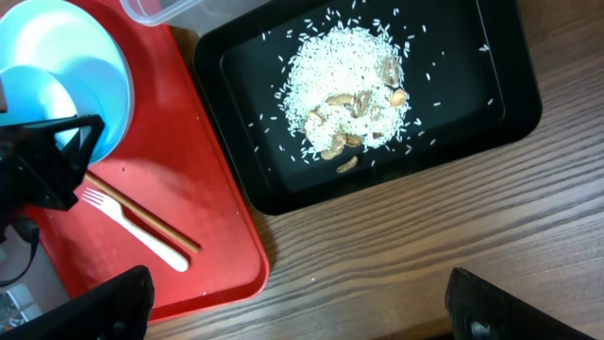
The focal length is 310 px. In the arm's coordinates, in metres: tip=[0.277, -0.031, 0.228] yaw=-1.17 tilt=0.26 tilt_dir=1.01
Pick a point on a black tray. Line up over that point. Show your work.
Black tray: pixel (477, 76)
Where the gripper would land: (334, 155)
Error right in the picture ≈ 0.130 m
Error up in the picture ≈ 0.079 m
Picture right, in the arm's axes = (cos(yaw), sin(yaw)) = (cos(-1.17), sin(-1.17)) = (0.390, -0.921)
Picture up, in the arm's axes = (-sin(yaw), cos(yaw)) = (0.921, 0.390)
Move = error right × picture right + error up × picture up = 0.130 × (0.390, -0.921) + 0.079 × (0.921, 0.390) = (0.123, -0.089) m
Goal = tip + move = (0.277, -0.031) + (0.123, -0.089) = (0.400, -0.120) m
Length of the move = √(0.123² + (-0.089)²) = 0.152 m
Lined up before moving (within 0.02 m)? 0.152 ≥ 0.02, so no
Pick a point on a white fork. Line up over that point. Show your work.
White fork: pixel (95, 197)
Where the gripper would land: (334, 155)
Error right in the picture ≈ -0.298 m
Error up in the picture ≈ -0.066 m
Picture right, in the arm's axes = (cos(yaw), sin(yaw)) = (cos(-1.17), sin(-1.17)) = (0.390, -0.921)
Picture up, in the arm's axes = (-sin(yaw), cos(yaw)) = (0.921, 0.390)
Move = error right × picture right + error up × picture up = -0.298 × (0.390, -0.921) + (-0.066) × (0.921, 0.390) = (-0.177, 0.249) m
Goal = tip + move = (0.277, -0.031) + (-0.177, 0.249) = (0.100, 0.218) m
Length of the move = √((-0.177)² + 0.249²) = 0.305 m
Lined up before moving (within 0.02 m)? 0.305 ≥ 0.02, so no
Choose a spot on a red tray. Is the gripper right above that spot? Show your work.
Red tray: pixel (166, 168)
Where the gripper would land: (334, 155)
Error right in the picture ≈ -0.197 m
Error up in the picture ≈ -0.024 m
Picture right, in the arm's axes = (cos(yaw), sin(yaw)) = (cos(-1.17), sin(-1.17)) = (0.390, -0.921)
Picture up, in the arm's axes = (-sin(yaw), cos(yaw)) = (0.921, 0.390)
Move = error right × picture right + error up × picture up = -0.197 × (0.390, -0.921) + (-0.024) × (0.921, 0.390) = (-0.099, 0.172) m
Goal = tip + move = (0.277, -0.031) + (-0.099, 0.172) = (0.178, 0.141) m
Length of the move = √((-0.099)² + 0.172²) = 0.198 m
Lined up (within 0.02 m)? 0.198 ≥ 0.02, so no
